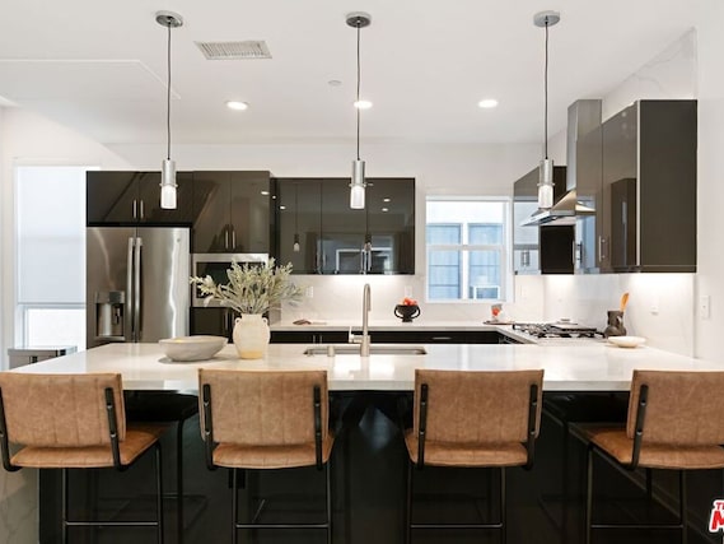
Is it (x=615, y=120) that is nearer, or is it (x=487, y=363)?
(x=487, y=363)

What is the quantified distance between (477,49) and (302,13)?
40.2 inches

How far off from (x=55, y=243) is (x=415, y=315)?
11.5 feet

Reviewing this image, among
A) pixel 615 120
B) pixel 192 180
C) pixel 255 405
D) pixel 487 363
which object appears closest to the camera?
pixel 255 405

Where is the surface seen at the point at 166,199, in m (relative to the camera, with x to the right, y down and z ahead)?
(-1.01, -0.37, 2.66)

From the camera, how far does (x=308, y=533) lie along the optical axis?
2.31 m

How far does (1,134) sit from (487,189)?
4650 millimetres

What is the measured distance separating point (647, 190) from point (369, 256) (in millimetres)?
2550

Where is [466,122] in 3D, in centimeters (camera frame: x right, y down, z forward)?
(88, -126, 436)

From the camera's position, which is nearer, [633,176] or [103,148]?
[633,176]

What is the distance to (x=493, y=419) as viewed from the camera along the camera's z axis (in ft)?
6.20

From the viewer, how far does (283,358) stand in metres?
2.59

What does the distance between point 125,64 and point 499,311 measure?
3.66m

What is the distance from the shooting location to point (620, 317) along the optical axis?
11.2 feet

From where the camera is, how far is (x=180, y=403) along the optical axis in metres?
2.33

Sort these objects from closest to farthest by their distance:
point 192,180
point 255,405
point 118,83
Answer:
1. point 255,405
2. point 118,83
3. point 192,180

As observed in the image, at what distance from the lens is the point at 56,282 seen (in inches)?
194

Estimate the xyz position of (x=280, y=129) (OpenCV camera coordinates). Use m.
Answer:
(-0.74, -1.29, 4.66)

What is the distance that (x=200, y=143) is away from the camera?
5.08 meters

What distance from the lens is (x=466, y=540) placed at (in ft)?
7.47

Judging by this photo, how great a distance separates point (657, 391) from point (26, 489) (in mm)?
2686

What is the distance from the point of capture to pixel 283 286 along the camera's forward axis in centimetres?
255

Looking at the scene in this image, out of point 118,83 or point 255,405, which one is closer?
point 255,405
